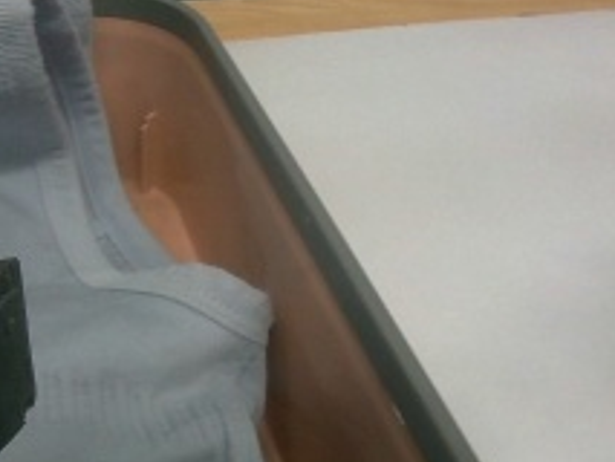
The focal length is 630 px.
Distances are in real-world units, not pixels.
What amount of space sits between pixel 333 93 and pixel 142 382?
253mm

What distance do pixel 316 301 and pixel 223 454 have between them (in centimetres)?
4.5

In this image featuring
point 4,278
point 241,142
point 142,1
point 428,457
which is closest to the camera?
point 4,278

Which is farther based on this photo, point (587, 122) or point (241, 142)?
point (587, 122)

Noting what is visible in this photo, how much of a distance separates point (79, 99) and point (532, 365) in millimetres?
201

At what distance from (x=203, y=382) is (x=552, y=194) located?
239mm

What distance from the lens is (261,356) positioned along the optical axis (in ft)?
0.579

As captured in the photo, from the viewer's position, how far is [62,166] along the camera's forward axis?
0.216 metres

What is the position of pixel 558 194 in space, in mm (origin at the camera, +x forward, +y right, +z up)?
(334, 131, 18)

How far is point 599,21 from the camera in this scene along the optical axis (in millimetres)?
505

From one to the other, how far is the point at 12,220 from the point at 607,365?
234mm

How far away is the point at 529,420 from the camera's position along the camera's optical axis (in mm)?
232

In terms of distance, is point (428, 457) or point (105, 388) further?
point (105, 388)

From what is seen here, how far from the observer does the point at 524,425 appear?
230 mm

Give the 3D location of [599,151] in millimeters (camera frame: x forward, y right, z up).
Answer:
(370, 167, 45)

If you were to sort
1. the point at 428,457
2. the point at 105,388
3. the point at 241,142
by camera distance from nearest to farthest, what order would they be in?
the point at 428,457 → the point at 105,388 → the point at 241,142

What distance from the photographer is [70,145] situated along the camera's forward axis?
21.8 centimetres

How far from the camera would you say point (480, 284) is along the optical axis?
278 mm

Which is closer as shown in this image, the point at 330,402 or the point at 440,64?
the point at 330,402

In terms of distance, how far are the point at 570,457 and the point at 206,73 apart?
0.618 ft

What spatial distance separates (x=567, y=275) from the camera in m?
0.291

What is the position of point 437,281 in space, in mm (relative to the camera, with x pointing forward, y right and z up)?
(276, 56, -22)

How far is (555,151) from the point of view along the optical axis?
363 millimetres
